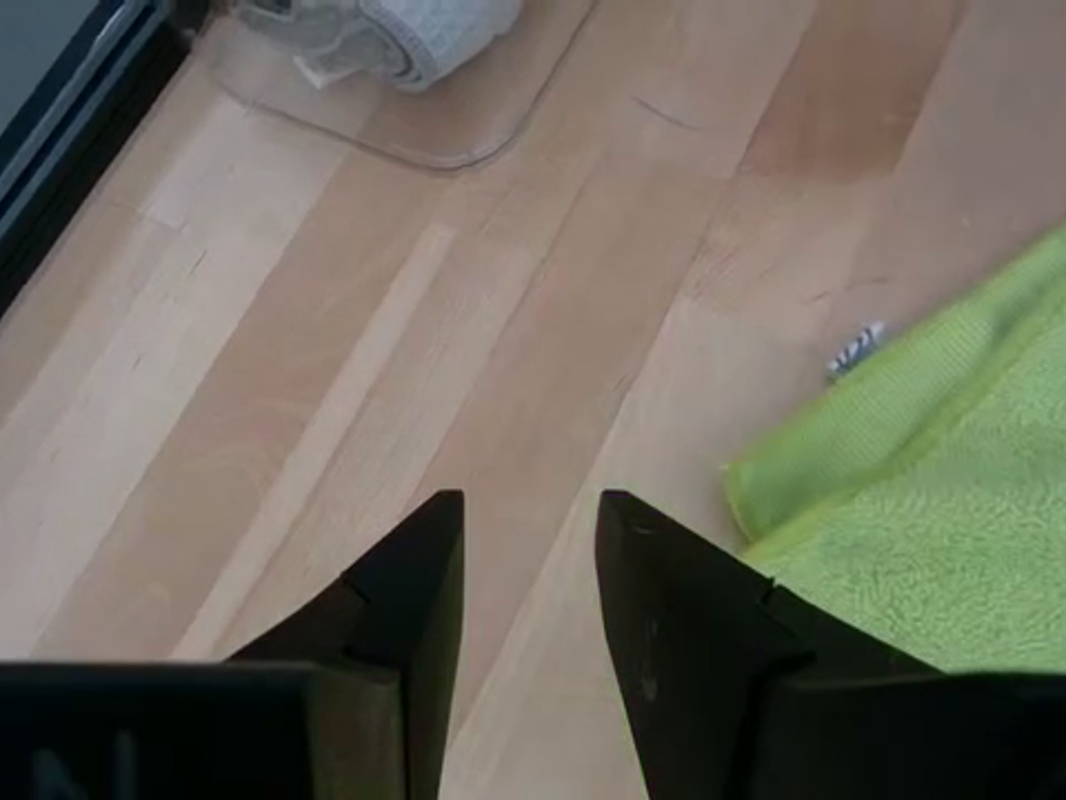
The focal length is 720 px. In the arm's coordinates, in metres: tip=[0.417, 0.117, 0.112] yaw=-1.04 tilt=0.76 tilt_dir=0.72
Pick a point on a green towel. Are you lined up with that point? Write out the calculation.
Green towel: at (953, 501)
Going straight down, the gripper lands at: (571, 618)
Offset right in the image ≈ 0.111 m
Offset up in the image ≈ 0.030 m
Image right, in the arm's axes = (cos(yaw), sin(yaw)) = (cos(-1.04), sin(-1.04)) = (0.506, -0.862)
Image up, in the arm's axes = (-sin(yaw), cos(yaw)) = (0.862, 0.506)
Move = offset right × image right + offset up × image up = 0.111 × (0.506, -0.862) + 0.030 × (0.862, 0.506) = (0.082, -0.081) m
New position = tip + move = (0.417, 0.117) + (0.082, -0.081) = (0.499, 0.036) m
Distance to move = √(0.082² + (-0.081)²) = 0.115 m
Lined up (within 0.02 m)? 0.115 ≥ 0.02, so no
